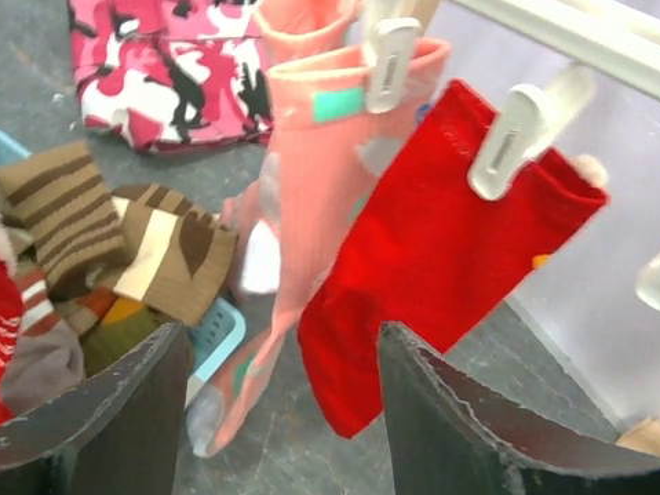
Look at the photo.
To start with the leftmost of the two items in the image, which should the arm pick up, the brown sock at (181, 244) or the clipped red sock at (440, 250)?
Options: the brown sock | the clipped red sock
the brown sock

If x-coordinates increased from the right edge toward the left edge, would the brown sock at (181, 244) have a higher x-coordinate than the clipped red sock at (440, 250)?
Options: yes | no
yes

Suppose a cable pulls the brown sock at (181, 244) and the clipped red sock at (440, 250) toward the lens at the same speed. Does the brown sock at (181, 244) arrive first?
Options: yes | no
no

